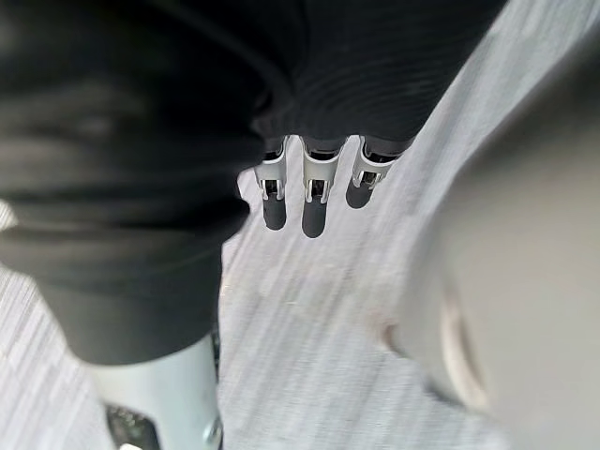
The distance from the camera to the surface at (525, 33) is 566 millimetres.
The camera is separated from the surface at (325, 279) by 598 millimetres.
From the look of it, the surface at (382, 104) is 70 millimetres from the camera.
